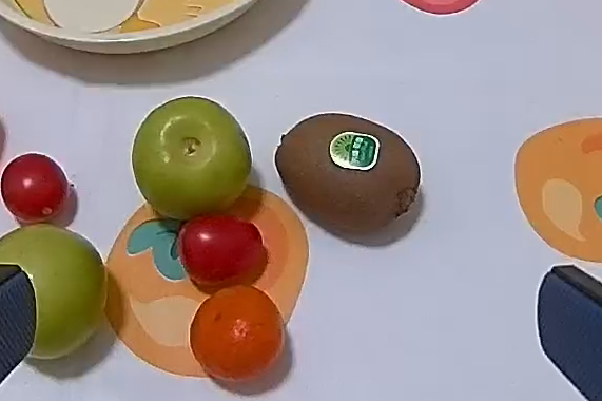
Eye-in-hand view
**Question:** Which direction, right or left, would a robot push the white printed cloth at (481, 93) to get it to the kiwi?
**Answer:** left

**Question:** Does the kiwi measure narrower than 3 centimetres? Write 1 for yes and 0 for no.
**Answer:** 0

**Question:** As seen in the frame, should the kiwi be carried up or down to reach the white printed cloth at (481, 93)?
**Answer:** up

